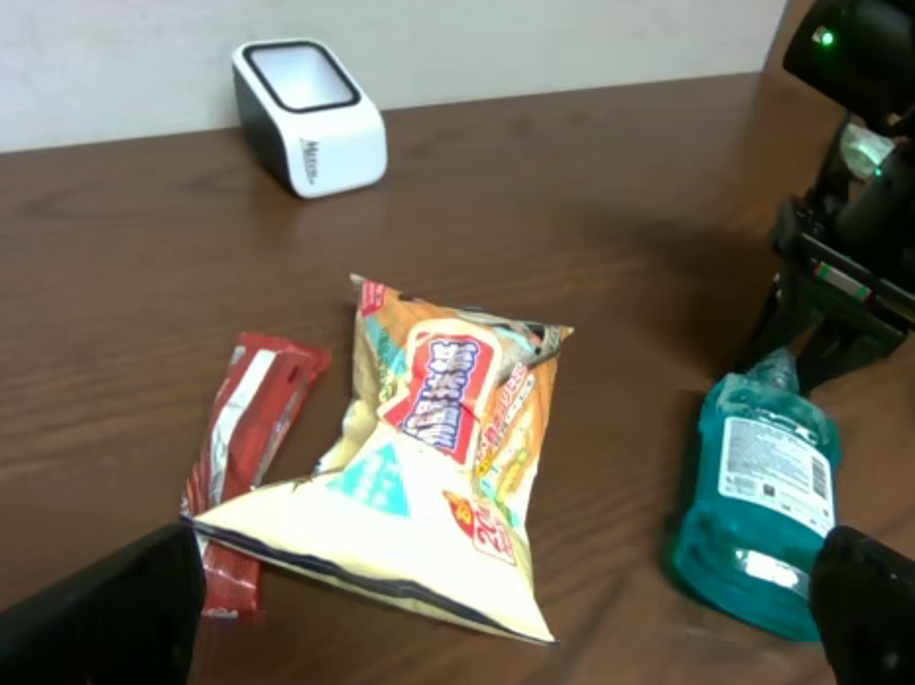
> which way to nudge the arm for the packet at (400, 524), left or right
Left.
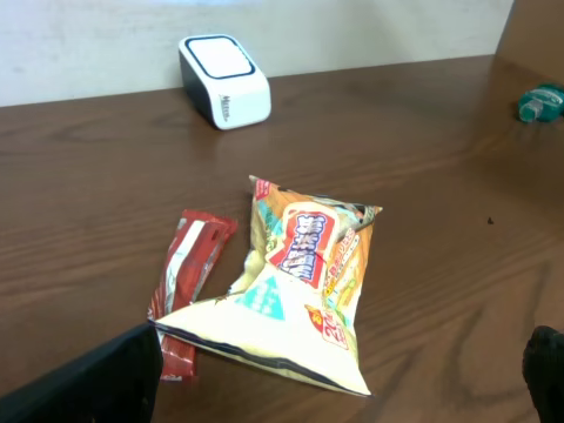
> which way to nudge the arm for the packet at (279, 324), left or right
Left.
